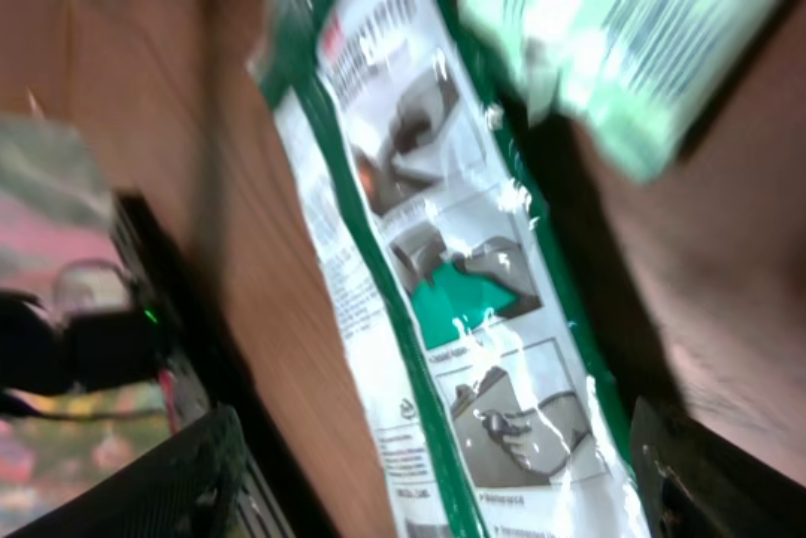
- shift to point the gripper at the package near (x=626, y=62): right 4.7cm, up 6.8cm
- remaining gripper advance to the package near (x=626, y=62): 5.3cm
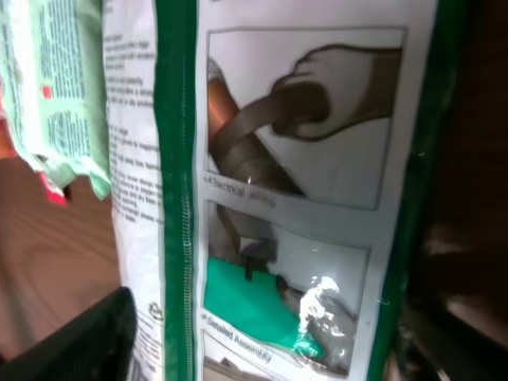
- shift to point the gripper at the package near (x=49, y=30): left 8.5cm, up 7.2cm
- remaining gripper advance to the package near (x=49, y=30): 8.1cm
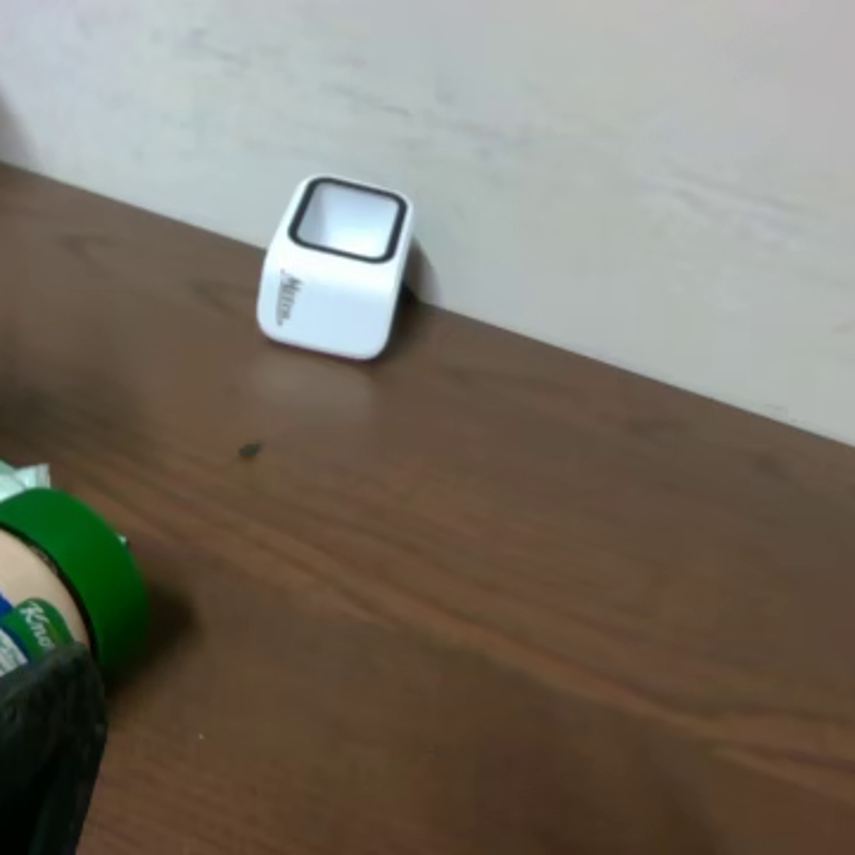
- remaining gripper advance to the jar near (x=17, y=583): 10.9cm
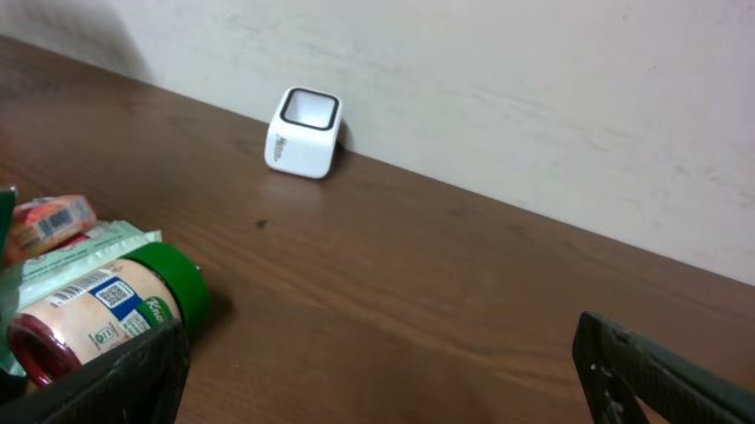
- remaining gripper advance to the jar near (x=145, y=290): 10.9cm
